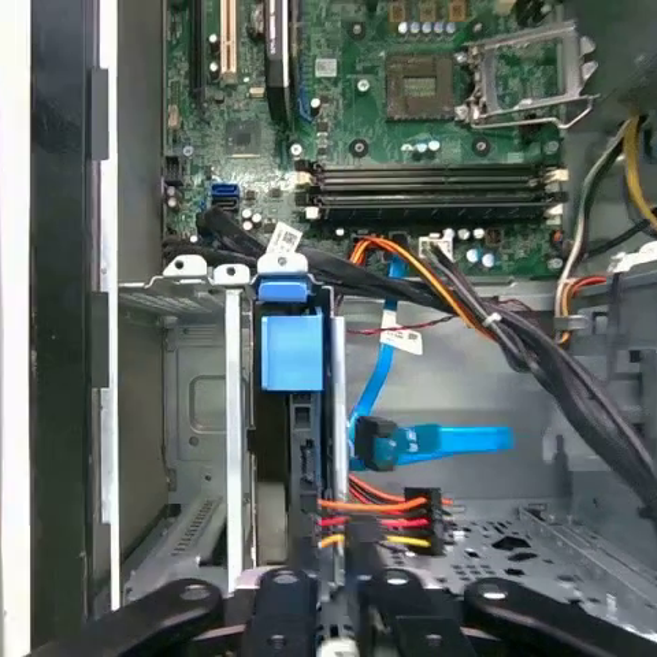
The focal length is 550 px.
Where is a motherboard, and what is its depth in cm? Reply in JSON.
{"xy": [409, 111], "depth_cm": 33.4}
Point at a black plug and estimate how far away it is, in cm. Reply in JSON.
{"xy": [423, 513], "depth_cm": 19.8}
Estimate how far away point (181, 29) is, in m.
0.338
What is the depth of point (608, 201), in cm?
34.2
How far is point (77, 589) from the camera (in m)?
0.172
